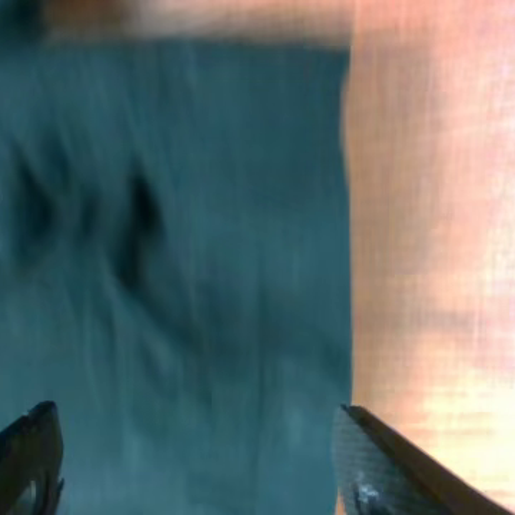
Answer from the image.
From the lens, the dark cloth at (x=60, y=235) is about 167 mm away.
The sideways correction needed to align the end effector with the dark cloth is 53 mm to the left.
